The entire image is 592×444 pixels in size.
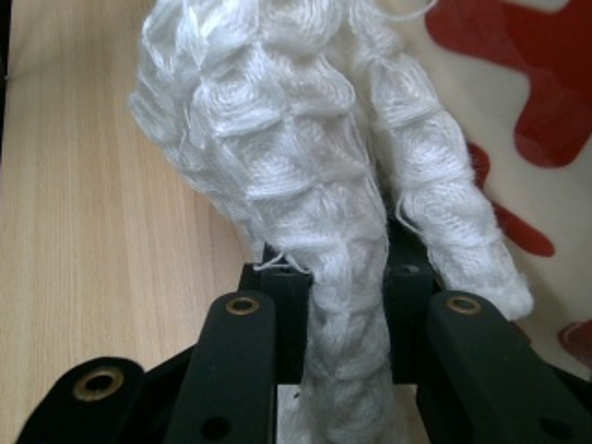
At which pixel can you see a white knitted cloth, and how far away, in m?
(295, 147), 0.072 m

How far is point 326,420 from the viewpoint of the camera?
8.0 centimetres

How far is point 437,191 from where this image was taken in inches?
3.29

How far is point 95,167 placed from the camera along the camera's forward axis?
0.20m

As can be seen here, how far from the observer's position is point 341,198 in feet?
0.24

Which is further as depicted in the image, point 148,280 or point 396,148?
point 148,280

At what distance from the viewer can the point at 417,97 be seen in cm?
8.2

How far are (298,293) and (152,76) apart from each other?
5.4 centimetres

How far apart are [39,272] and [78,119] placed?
0.09m

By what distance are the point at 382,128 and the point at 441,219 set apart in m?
0.02

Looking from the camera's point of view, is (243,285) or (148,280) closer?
(243,285)

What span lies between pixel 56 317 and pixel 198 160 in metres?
0.14

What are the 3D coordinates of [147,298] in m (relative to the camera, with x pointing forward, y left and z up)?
(0.166, 0.062, -0.032)

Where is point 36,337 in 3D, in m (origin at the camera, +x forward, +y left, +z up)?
(0.178, 0.116, -0.052)

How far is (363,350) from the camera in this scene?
0.254 ft

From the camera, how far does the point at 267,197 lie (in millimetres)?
75

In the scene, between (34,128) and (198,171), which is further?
(34,128)

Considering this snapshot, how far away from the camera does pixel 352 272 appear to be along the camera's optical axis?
0.07 meters
